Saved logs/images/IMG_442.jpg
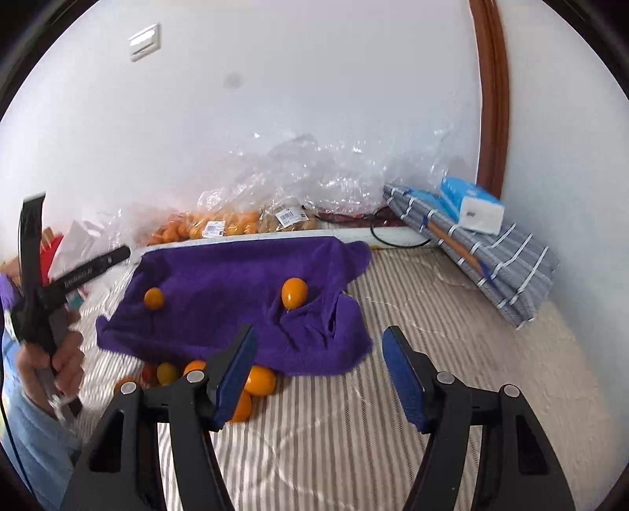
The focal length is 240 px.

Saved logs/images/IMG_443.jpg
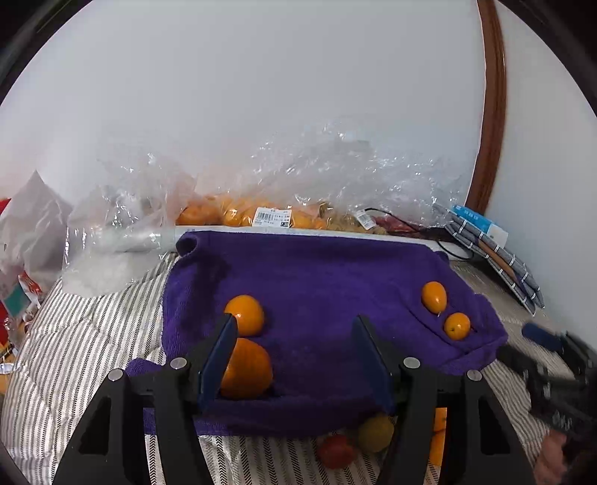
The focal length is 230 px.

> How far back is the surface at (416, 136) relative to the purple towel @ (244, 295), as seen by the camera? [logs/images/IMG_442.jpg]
The surface at (416, 136) is 12.4 cm farther back.
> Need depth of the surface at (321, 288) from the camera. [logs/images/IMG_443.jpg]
Its depth is about 25.1 cm.
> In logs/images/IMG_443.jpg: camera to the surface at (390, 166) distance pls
Roughly 40.2 cm from the viewpoint.
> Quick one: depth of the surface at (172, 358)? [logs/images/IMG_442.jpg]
The depth is 22.1 cm.
